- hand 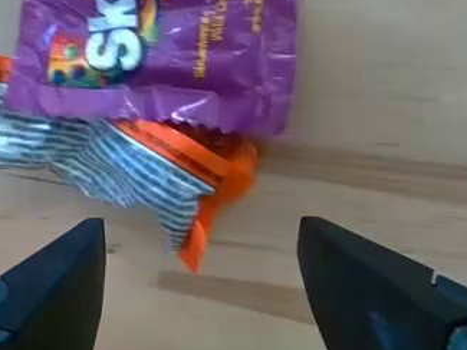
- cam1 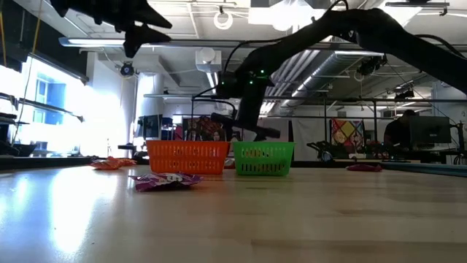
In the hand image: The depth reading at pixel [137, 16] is 11 cm.
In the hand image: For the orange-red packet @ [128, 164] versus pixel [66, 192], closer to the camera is the orange-red packet @ [128, 164].
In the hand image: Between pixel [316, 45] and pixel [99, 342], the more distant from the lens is pixel [99, 342].
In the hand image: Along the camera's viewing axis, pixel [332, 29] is 12 cm out.
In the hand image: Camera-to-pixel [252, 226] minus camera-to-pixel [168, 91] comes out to 3 cm.
